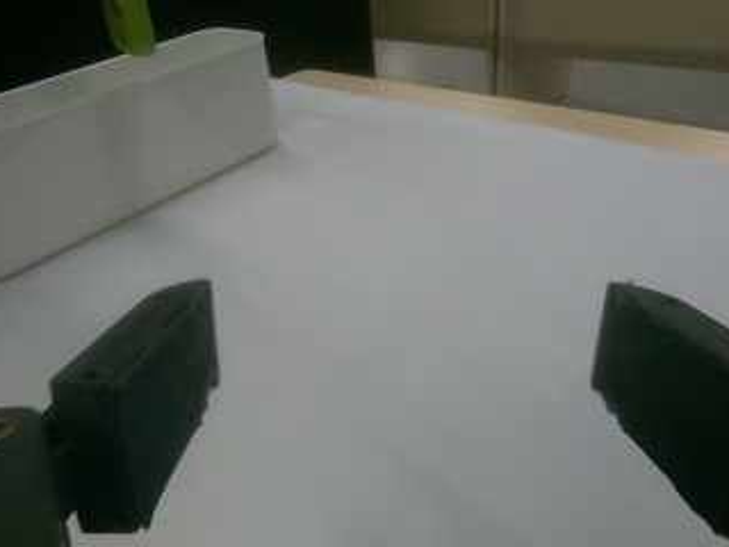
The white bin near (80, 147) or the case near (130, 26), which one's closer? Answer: The case
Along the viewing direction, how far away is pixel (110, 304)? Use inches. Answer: 12 inches
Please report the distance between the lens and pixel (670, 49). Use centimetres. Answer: 144 centimetres
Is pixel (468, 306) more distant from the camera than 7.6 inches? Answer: Yes
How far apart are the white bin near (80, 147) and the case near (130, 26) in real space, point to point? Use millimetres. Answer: 97 millimetres
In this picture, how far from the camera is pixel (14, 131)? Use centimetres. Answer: 31 centimetres
